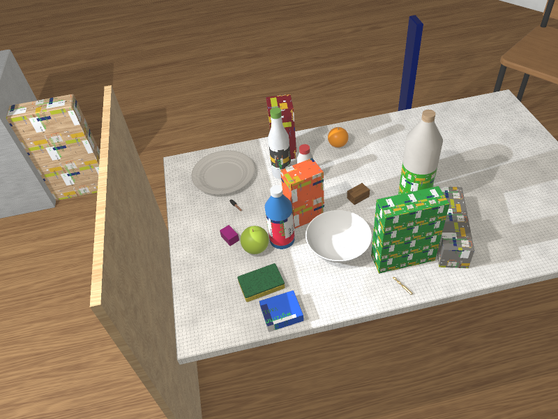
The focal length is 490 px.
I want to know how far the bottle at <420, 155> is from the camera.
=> About 119 centimeters from the camera.
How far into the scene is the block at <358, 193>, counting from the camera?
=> That's 138 centimeters.
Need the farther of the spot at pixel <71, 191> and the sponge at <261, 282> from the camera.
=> The spot at pixel <71, 191>, by depth.
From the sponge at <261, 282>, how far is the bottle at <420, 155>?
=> Roughly 50 centimeters.
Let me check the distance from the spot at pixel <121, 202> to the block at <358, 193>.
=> About 63 centimeters.
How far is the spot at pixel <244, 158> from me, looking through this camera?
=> Depth: 154 centimeters.
